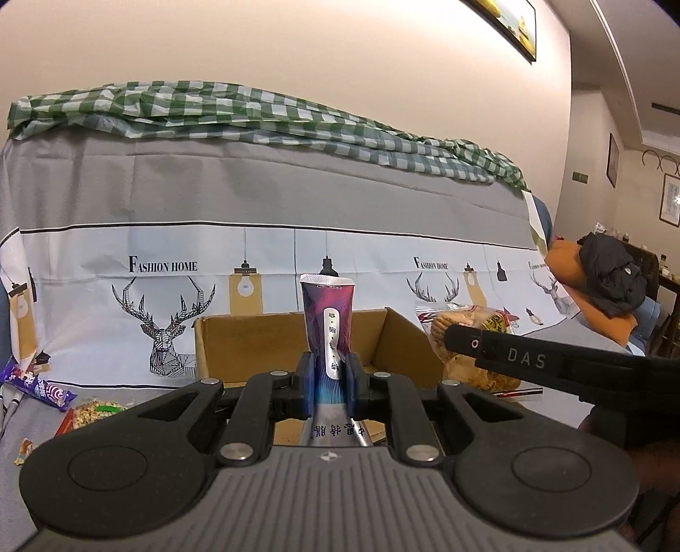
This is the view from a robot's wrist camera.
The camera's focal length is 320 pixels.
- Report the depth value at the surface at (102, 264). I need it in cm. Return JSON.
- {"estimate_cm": 43.9}
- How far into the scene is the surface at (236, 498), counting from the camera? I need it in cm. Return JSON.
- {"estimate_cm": 4.6}
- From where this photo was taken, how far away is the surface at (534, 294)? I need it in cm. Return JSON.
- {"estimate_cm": 93.4}
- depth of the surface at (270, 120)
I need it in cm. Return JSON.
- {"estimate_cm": 55.2}
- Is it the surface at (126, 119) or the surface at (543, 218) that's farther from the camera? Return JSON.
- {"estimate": "surface at (543, 218)"}
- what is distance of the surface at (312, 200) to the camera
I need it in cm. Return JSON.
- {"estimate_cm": 62.3}
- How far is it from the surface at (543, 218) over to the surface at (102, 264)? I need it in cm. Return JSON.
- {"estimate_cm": 162.3}
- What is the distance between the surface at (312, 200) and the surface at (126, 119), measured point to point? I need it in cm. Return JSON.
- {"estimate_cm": 40.4}
